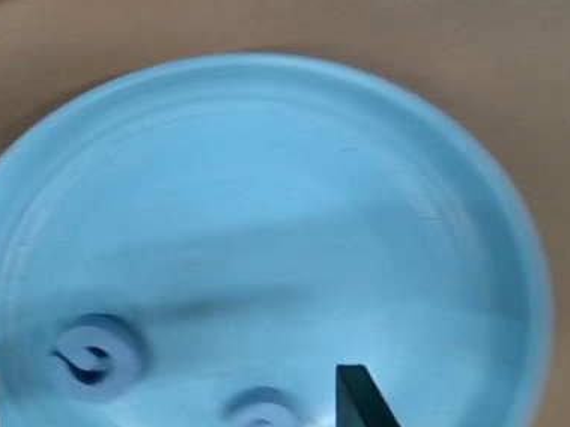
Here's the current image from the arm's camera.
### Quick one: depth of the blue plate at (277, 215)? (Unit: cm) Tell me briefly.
Close to 19.7 centimeters.

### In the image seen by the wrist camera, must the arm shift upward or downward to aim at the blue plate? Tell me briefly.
Up, in the image.

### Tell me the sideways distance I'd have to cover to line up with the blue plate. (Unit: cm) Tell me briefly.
That's 3.6 centimeters right.

